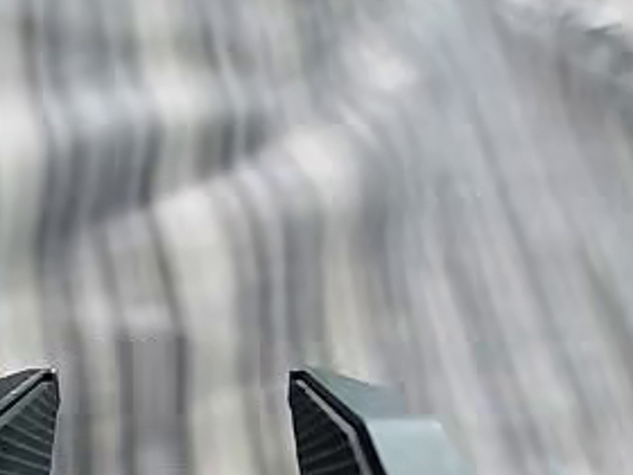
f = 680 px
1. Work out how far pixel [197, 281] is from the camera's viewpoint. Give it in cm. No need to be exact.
Roughly 16 centimetres.
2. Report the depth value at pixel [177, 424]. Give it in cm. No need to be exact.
Roughly 14 centimetres.
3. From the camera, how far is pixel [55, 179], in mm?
Roughly 140 millimetres.
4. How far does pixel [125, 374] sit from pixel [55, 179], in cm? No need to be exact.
Roughly 4 centimetres.
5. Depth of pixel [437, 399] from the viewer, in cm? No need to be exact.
Roughly 21 centimetres.
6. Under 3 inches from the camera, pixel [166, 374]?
No.
